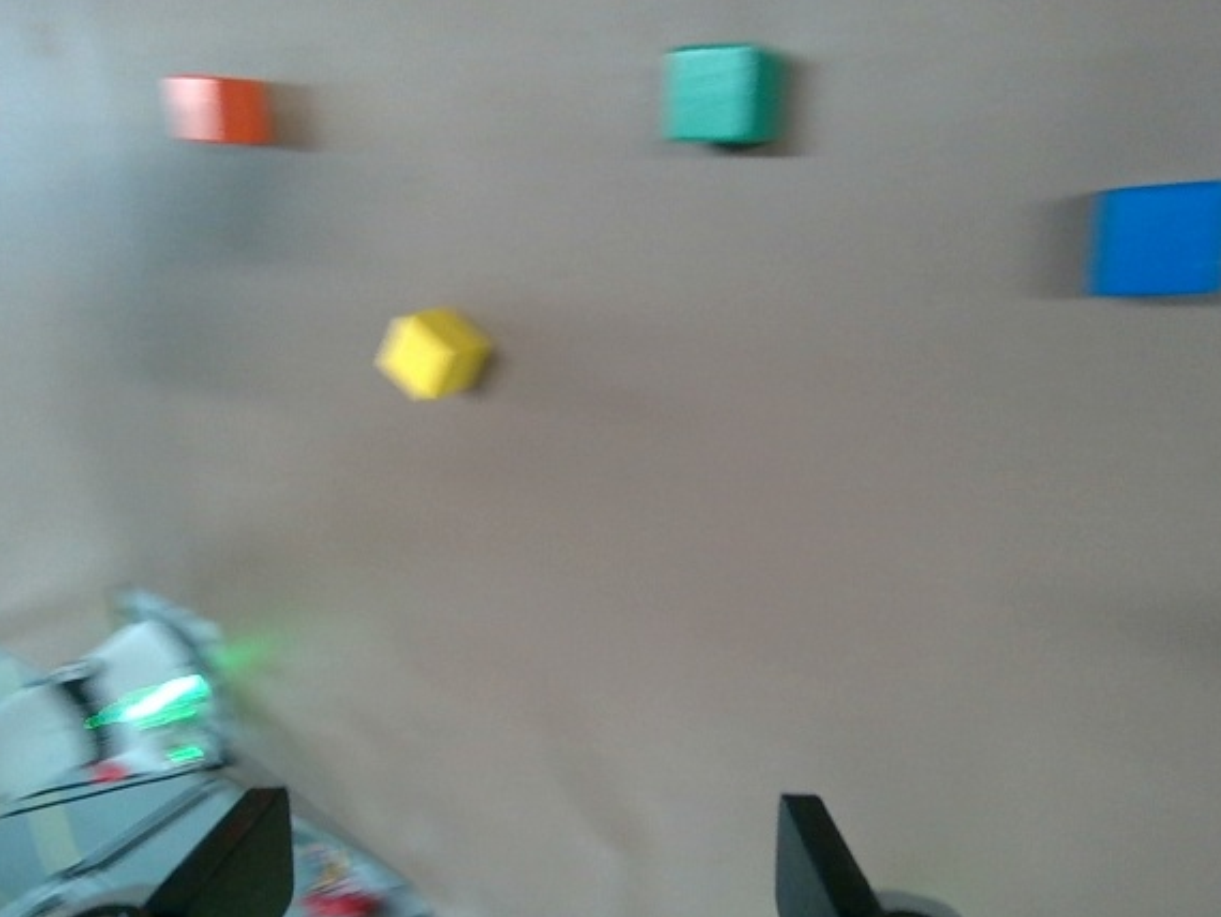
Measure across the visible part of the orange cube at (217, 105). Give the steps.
Real size ~ 4.8 cm
Opposite edges: (217, 78), (217, 142)
Size in the image = 142 - 78 = 64 px
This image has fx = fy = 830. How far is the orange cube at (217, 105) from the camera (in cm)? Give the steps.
Depth = focal length * real size / size in the image = 830 * 4.8 / 64 = 62.2 cm
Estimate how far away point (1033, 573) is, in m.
0.51
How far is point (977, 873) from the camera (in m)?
0.60
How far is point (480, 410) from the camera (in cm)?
69.2
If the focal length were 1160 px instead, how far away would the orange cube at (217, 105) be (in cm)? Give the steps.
Depth = focal length * real size / size in the image = 1160 * 4.8 / 64 = 87.0 cm
